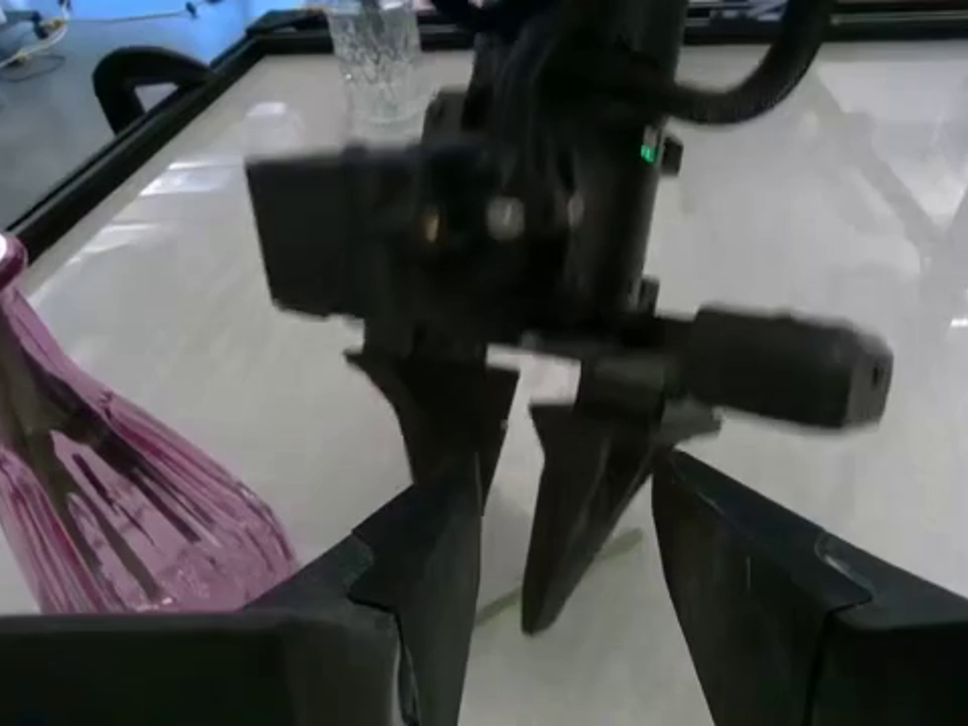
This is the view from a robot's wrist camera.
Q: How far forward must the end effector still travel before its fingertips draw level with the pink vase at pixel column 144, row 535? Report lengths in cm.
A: 5
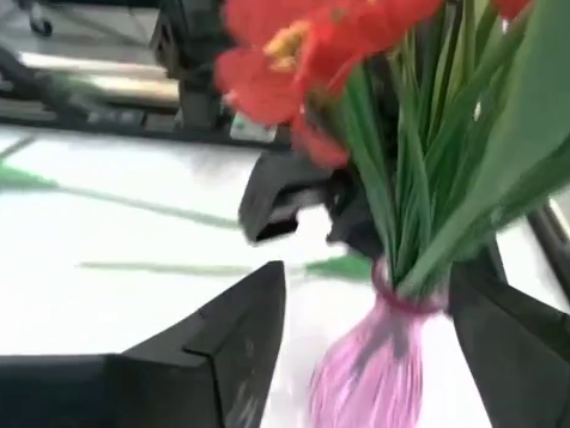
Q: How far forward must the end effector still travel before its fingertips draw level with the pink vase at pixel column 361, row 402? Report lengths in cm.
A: 9
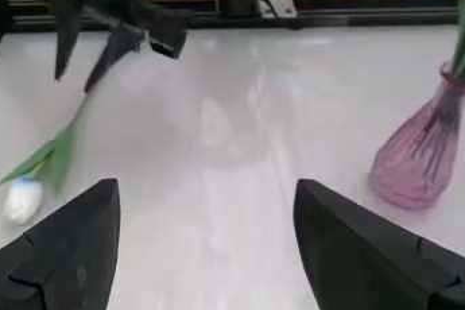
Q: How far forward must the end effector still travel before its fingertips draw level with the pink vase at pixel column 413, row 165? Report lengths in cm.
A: 26
